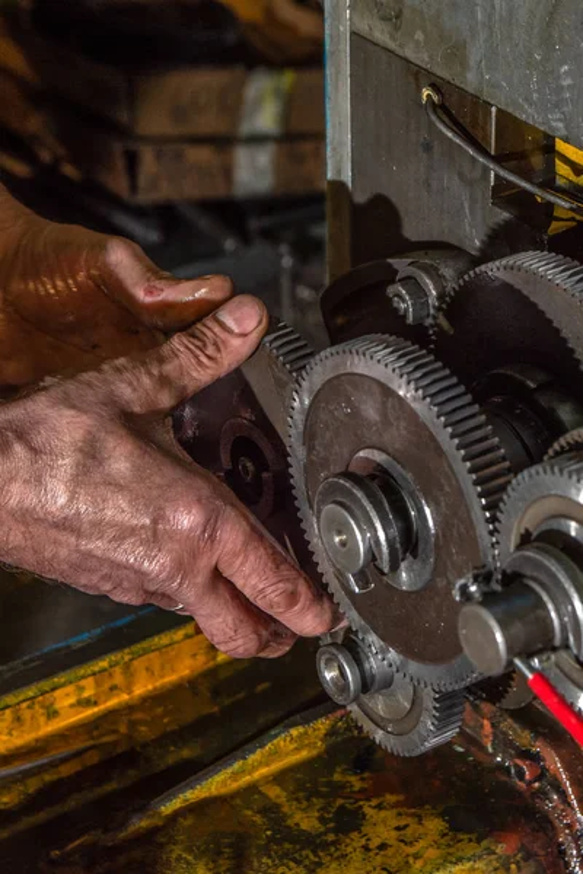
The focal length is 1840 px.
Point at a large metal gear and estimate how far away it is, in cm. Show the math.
Location: (427, 474)
Edges: (369, 340), (442, 689)
Apparent size = √((442 − 369)² + (689 − 340)²) = 357 px
Actual size ≈ 16.5 cm
Depth = focal length × actual size ÷ apparent size = 1840 × 16.5 ÷ 357 = 85.0 cm
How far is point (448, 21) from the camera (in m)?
0.93
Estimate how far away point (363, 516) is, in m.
0.84
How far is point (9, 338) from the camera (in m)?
1.10
